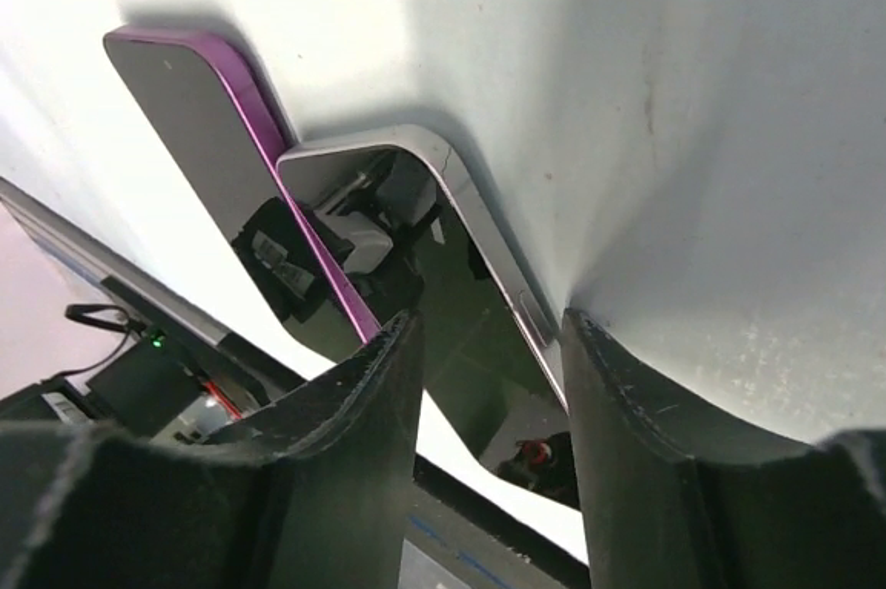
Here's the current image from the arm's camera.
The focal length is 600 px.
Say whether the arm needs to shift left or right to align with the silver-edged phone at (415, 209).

left

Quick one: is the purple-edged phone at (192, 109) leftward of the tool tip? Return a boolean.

true

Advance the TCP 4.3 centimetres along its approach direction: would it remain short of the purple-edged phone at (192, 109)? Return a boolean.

true

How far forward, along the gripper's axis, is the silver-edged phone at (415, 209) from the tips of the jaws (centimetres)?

1.7 centimetres

